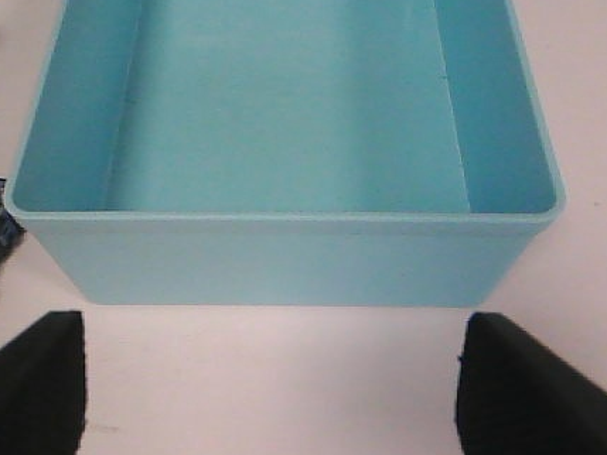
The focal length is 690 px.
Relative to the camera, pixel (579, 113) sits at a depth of 45.4 cm.
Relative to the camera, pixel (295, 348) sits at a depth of 36.3 cm.
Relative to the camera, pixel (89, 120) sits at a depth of 38.9 cm.
